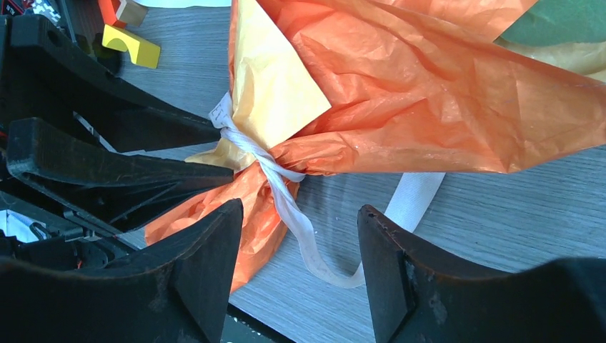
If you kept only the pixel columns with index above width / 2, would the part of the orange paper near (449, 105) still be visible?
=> yes
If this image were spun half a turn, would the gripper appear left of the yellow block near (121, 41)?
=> yes
